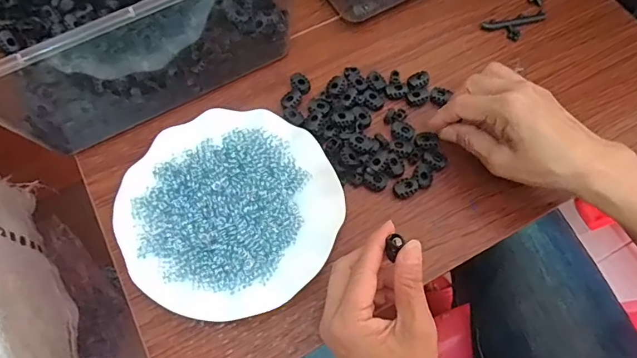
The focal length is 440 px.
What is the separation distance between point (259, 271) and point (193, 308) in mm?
58

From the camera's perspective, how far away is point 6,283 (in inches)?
16.82

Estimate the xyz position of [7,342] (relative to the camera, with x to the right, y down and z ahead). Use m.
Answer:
(-0.271, 0.143, 0.385)

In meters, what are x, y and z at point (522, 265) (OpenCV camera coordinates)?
(0.231, 0.099, 0.501)

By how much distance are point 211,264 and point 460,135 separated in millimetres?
238

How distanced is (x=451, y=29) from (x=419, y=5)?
4.6cm

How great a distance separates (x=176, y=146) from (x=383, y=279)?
0.711 feet

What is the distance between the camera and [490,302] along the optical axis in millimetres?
508

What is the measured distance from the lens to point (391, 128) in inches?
16.64

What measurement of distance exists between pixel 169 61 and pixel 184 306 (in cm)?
22.8

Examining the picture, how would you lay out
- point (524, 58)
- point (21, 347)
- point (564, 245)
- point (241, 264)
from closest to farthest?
point (241, 264), point (21, 347), point (524, 58), point (564, 245)

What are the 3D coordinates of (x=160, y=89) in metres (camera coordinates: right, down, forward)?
(-0.151, -0.086, 0.422)

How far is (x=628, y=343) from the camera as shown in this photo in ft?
1.537

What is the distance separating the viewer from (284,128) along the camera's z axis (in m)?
0.402

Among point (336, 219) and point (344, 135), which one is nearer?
point (336, 219)

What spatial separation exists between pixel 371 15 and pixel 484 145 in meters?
0.193

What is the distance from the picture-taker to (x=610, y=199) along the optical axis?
1.069 feet

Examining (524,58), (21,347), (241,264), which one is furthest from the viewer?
(524,58)

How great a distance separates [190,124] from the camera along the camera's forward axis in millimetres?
406

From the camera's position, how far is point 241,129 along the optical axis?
40.8cm

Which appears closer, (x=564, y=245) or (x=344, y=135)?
(x=344, y=135)

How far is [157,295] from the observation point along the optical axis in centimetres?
34.7

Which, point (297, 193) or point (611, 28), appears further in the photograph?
point (611, 28)
